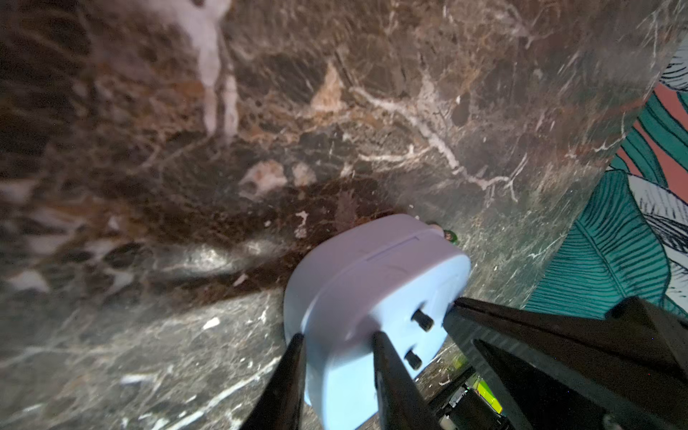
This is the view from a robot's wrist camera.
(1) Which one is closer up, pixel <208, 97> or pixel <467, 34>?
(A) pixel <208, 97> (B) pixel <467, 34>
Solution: A
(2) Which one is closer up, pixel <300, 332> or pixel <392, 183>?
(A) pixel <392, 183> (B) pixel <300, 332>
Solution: B
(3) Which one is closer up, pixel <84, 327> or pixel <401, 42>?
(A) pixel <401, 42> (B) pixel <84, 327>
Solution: B
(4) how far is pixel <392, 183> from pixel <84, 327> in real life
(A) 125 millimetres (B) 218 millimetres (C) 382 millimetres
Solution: A
